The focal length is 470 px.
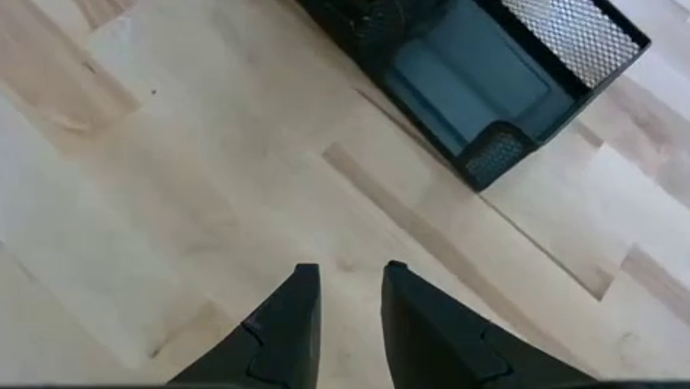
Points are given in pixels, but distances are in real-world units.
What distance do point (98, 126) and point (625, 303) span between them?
27.7 centimetres

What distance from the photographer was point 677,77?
0.321m

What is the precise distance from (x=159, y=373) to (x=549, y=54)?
276mm

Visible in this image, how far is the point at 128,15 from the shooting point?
0.804 feet

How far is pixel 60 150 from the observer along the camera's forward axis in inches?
8.28

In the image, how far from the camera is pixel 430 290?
0.091 metres

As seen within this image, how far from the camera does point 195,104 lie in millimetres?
235

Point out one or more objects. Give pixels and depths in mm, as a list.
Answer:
- organizer (478, 50): 289 mm

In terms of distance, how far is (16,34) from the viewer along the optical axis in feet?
0.743

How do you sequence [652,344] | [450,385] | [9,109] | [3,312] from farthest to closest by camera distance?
[652,344] > [9,109] > [3,312] > [450,385]

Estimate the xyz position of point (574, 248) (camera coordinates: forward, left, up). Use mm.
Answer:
(255, -120, -28)

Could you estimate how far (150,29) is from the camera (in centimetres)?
24.5

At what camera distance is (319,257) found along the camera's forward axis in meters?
0.220

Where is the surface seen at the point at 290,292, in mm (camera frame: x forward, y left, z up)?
(87, 10, -18)

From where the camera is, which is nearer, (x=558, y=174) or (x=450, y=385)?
(x=450, y=385)

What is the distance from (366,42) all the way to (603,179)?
154mm

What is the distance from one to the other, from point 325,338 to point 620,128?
0.718ft

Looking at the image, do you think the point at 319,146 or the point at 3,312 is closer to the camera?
the point at 3,312
